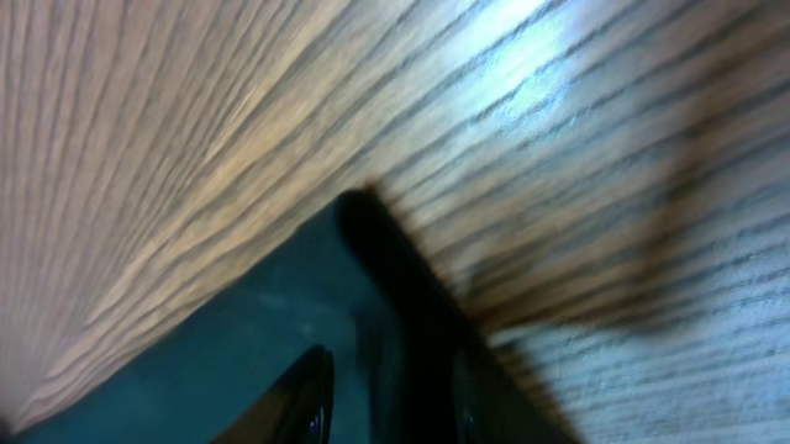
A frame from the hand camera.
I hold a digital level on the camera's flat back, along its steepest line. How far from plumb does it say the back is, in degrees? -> around 55°
